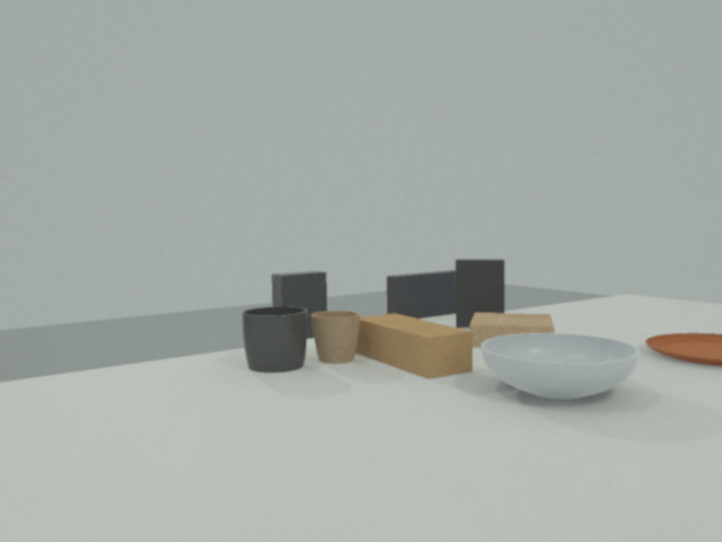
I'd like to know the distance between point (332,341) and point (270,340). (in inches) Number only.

2.5

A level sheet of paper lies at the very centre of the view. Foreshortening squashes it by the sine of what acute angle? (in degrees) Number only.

5

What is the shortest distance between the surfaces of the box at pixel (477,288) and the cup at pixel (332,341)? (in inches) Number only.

7.6

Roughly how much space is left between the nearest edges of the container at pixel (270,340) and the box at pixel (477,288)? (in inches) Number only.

9.5

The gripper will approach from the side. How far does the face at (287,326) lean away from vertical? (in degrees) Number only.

1

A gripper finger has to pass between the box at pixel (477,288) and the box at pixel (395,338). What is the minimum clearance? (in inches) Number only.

5.4

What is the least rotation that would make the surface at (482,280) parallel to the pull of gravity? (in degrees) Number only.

0

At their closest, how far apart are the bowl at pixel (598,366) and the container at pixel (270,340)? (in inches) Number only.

6.6

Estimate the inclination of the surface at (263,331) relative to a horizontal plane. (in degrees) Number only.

89

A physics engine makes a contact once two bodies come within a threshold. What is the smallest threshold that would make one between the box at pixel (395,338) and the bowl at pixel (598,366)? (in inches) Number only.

1.2

